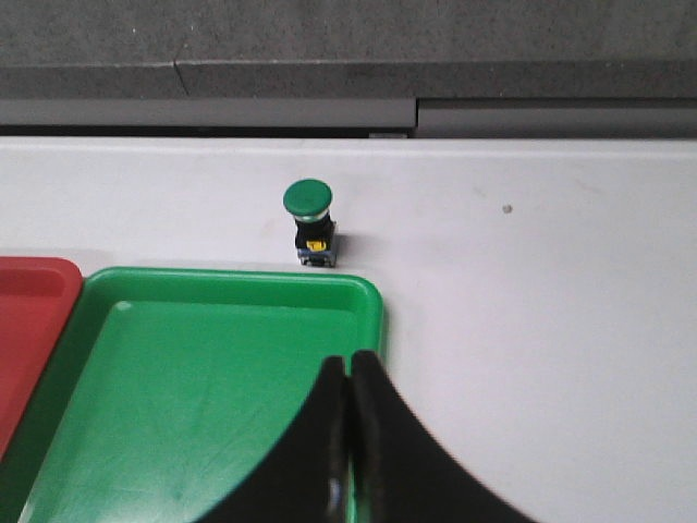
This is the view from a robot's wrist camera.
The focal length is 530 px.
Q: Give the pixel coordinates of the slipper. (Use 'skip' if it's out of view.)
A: skip
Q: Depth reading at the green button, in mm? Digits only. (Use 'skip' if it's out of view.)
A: 419
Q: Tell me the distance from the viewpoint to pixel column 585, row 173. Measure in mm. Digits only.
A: 503
